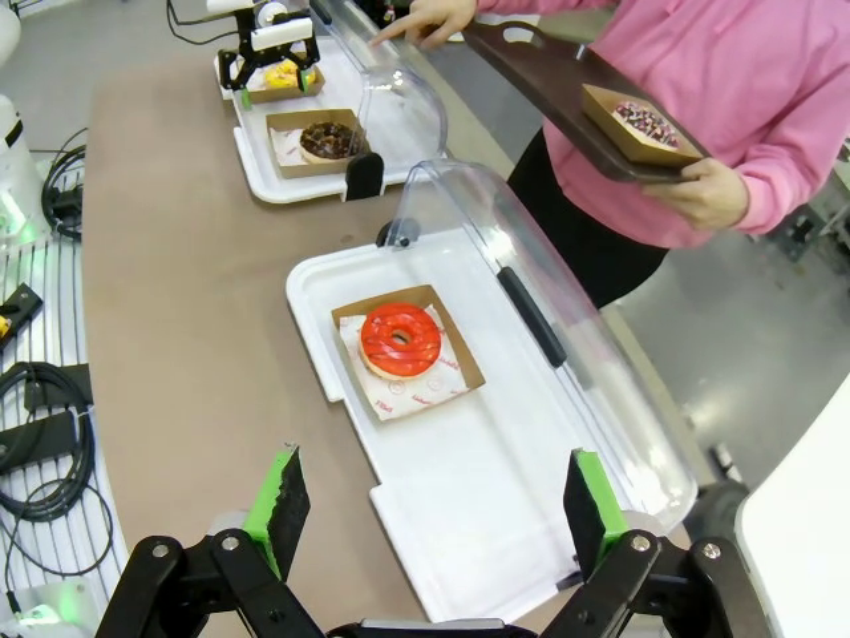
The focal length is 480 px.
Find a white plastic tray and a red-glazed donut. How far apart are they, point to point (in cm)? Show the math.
White plastic tray: at (470, 471), depth ≈ 49.4 cm
Red-glazed donut: at (400, 335), depth ≈ 53.1 cm
Difference in the image plane ≈ 16.2 cm
Depth difference = 53.1 − 49.4 = 3.7 cm
Distance = √(difference in the image plane² + depth difference²) = √(16.2² + 3.7²) = 16.6 cm
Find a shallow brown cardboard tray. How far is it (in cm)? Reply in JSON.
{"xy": [420, 295], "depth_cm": 57.2}
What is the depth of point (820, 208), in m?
2.540
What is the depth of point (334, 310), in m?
0.527
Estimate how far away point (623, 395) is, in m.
0.382
